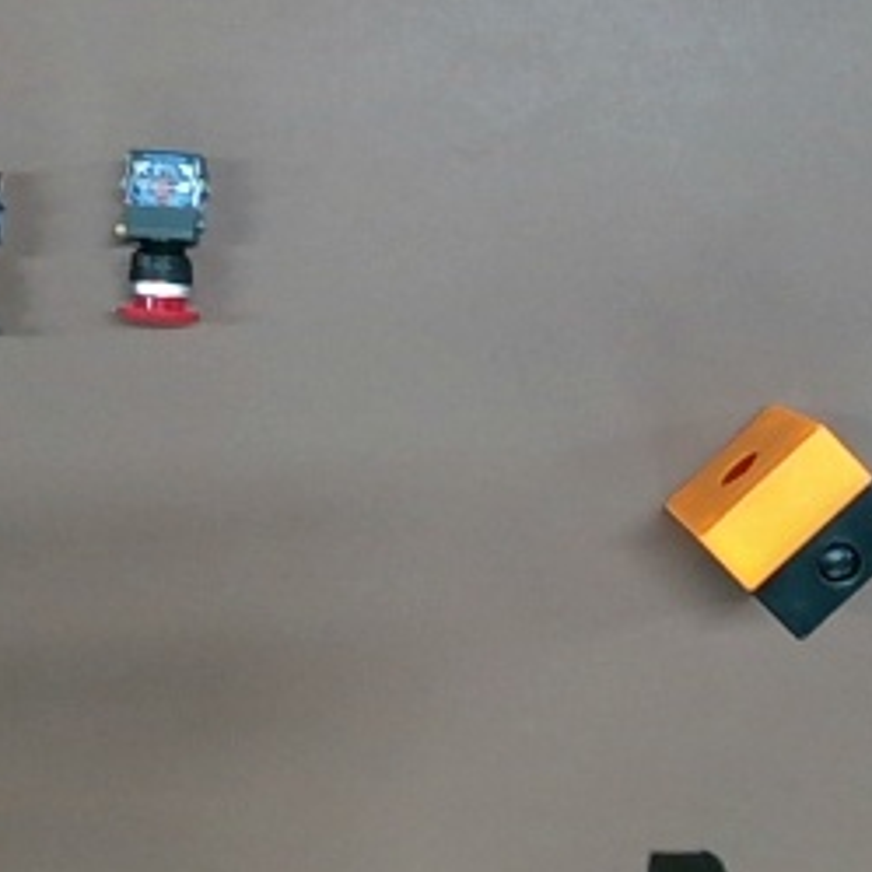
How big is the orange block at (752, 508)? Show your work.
True size ≈ 7.2 cm
Opposite edges: (707, 551), (829, 435)
Size in the image = √((829 - 707)² + (551 - 435)²) = 168 px
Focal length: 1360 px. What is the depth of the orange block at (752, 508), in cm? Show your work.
Depth = focal length × true size / size in the image = 1360 × 7.2 / 168 = 58.3 cm
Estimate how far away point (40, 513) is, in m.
0.663
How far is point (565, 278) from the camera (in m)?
0.643
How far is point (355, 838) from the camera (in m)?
0.679
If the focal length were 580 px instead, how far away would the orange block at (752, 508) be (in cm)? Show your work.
Depth = focal length × true size / size in the image = 580 × 7.2 / 168 = 24.9 cm
